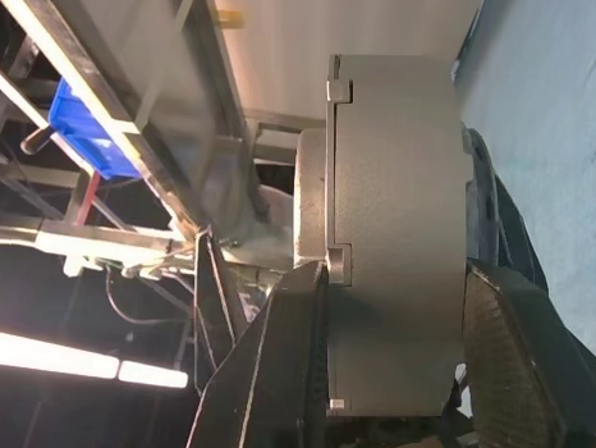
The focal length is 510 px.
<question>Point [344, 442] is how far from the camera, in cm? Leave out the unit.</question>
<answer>13.8</answer>
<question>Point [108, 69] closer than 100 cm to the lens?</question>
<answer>Yes.</answer>
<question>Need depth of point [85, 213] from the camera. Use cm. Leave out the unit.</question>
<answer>89.5</answer>
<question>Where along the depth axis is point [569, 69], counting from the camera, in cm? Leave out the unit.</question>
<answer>33.0</answer>
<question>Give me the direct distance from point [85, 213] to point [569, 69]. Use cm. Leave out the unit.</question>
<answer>79.3</answer>
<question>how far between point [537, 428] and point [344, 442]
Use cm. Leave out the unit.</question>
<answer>8.6</answer>
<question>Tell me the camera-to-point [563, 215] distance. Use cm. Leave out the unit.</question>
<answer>30.5</answer>
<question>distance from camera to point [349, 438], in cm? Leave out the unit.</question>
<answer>13.8</answer>
